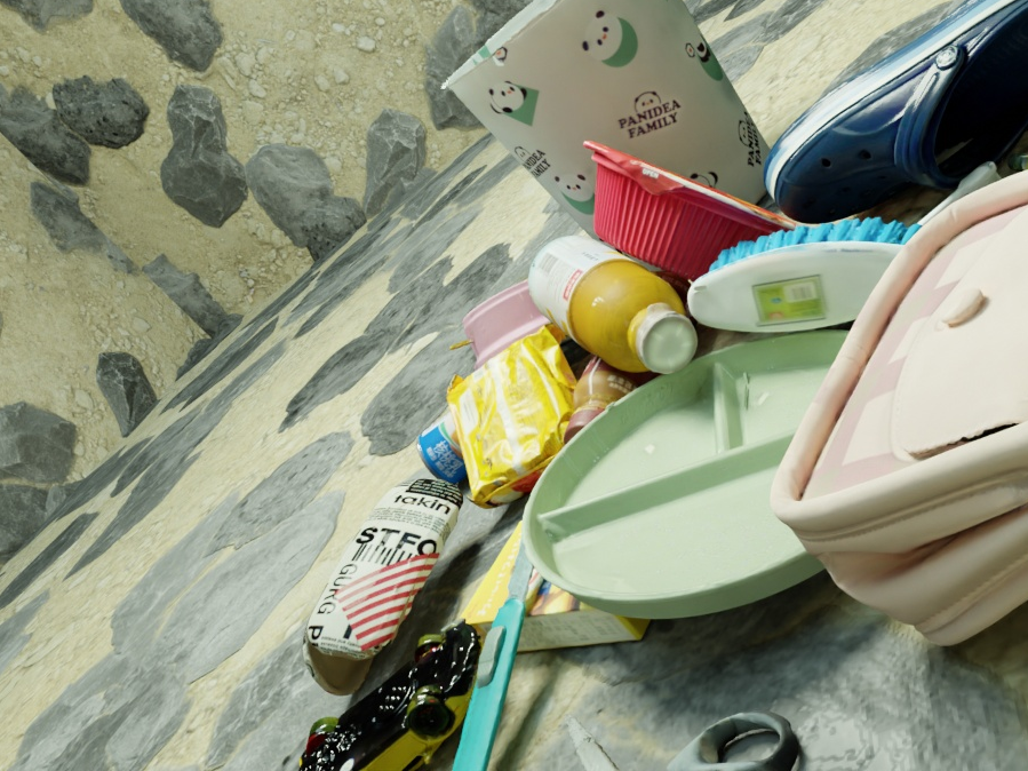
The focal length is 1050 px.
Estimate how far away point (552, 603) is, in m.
0.596
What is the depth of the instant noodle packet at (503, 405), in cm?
79.9
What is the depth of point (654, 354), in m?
0.735
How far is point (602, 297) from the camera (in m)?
0.669
